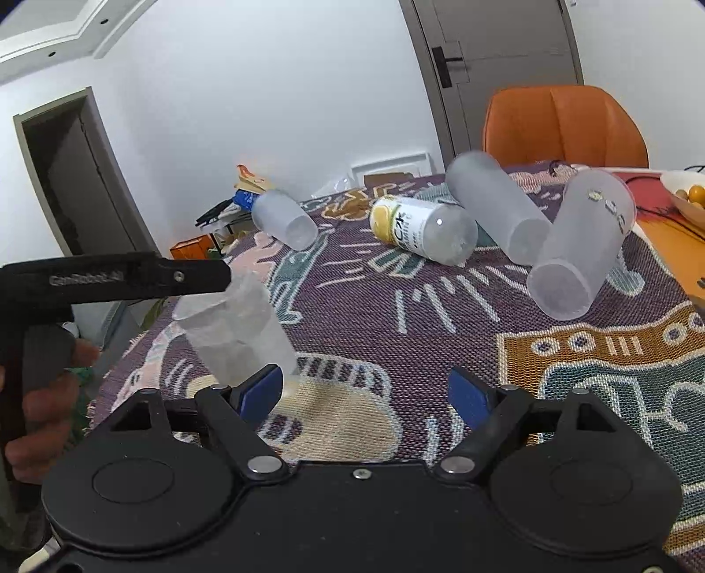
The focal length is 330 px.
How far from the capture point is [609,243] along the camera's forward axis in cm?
20.8

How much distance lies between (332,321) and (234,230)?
7.070 ft

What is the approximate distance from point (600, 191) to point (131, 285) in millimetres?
342

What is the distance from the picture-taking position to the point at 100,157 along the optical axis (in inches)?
76.86

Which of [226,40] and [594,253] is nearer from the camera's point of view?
[594,253]

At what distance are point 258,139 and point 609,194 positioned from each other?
6.726 ft

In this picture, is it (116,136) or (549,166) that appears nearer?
(549,166)

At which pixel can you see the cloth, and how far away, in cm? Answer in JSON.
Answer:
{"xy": [396, 335], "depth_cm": 27.8}

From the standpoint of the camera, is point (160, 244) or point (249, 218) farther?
point (160, 244)

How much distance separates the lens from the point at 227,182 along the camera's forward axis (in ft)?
6.89

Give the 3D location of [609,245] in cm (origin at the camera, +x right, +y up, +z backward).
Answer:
(20.1, 3.8, -20.8)

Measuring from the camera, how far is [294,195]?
2.04 m

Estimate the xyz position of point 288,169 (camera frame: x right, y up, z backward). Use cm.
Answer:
(-45.6, 77.8, -194.1)

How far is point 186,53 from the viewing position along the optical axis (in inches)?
60.56

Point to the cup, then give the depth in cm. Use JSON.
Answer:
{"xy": [235, 328], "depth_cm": 20.2}

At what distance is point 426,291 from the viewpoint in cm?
31.5

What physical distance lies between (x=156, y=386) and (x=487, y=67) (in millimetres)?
1820

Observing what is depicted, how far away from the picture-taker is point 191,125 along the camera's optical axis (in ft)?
6.14

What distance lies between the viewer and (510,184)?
32.6cm
